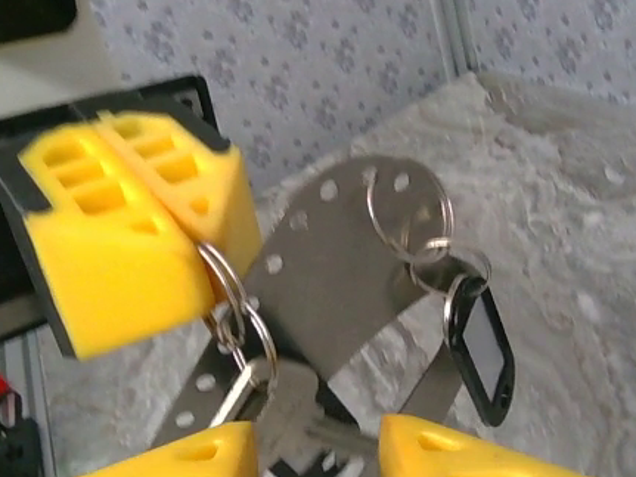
**Tell me how far into the scene the spot at pixel x=216, y=316 sits, measured from the camera.**
0.12 m.

**nearer the camera? the spot at pixel x=225, y=59 or the spot at pixel x=320, y=397**
The spot at pixel x=320, y=397.

**Which of the spot at pixel x=366, y=55 or the spot at pixel x=300, y=462 is the shorter distance from the camera?**
The spot at pixel x=300, y=462.

**Estimate the true distance between the spot at pixel x=219, y=309 and the spot at pixel x=320, y=397.**
0.03 m.

**Find the depth of the spot at pixel x=219, y=309.**
0.12 m.

**What is the distance between the camera and the spot at pixel x=601, y=248?**
0.51 m.

